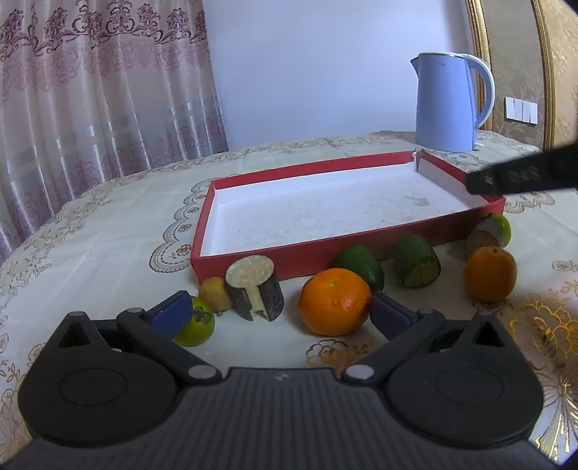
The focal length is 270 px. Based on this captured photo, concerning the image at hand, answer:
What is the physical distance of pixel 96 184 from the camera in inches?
29.57

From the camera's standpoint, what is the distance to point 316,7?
2.924 feet

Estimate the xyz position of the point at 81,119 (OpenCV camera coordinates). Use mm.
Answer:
(-666, -366, 657)

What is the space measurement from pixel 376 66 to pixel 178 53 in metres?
0.905

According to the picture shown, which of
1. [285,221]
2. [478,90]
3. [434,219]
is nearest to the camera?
[434,219]

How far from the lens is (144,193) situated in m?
0.482

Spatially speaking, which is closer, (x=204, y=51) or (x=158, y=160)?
(x=158, y=160)

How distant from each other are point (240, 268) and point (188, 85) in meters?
1.263

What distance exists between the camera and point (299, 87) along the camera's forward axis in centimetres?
112.8

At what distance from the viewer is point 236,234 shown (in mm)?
287

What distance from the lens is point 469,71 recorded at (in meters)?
0.419

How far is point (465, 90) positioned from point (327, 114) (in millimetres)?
776

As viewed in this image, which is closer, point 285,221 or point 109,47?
point 285,221

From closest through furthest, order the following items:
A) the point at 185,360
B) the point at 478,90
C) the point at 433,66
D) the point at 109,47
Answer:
the point at 185,360
the point at 433,66
the point at 109,47
the point at 478,90

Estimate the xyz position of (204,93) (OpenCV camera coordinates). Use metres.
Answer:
(-0.398, -0.699, 1.225)

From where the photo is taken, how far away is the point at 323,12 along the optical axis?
35.38 inches

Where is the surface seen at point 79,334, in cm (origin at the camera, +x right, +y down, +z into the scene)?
(-7.2, 3.8, 7.1)

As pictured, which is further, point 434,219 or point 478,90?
point 478,90

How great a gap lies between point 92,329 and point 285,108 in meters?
1.286

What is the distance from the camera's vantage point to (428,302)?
169mm

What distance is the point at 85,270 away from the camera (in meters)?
0.260

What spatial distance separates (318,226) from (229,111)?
1217 mm

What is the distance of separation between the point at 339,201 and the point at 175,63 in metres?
1.163
